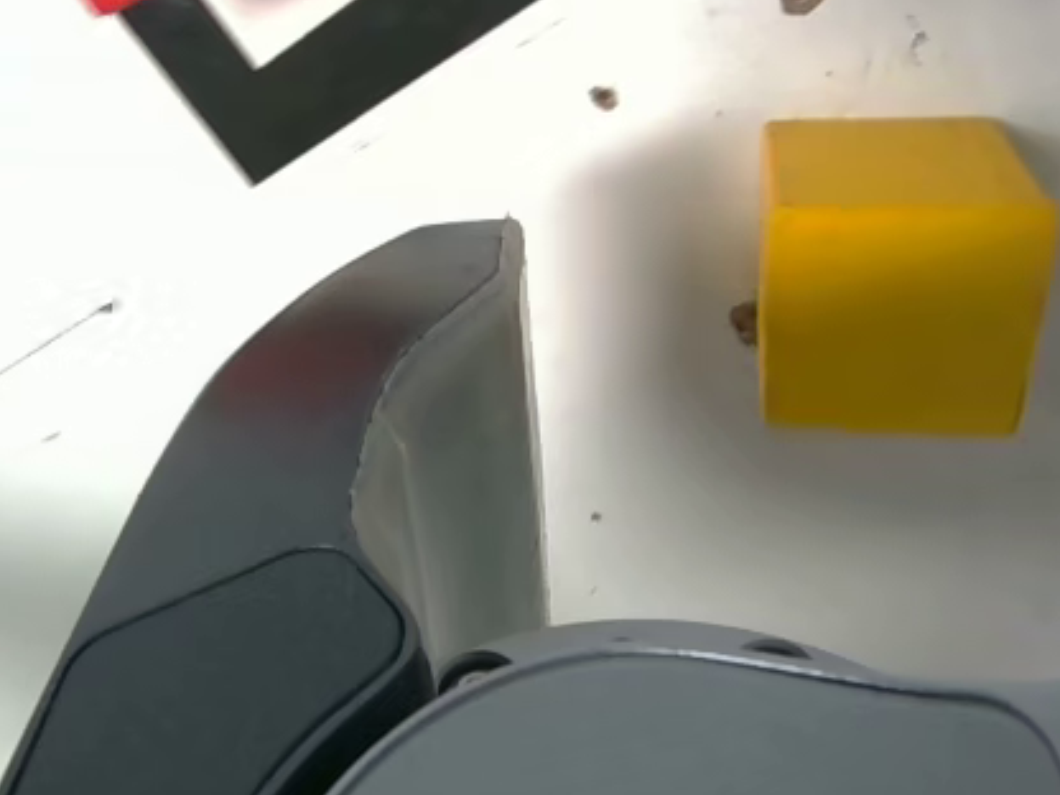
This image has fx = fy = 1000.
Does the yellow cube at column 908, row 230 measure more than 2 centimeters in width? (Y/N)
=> Y
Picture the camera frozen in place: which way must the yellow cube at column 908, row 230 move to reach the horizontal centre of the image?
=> left
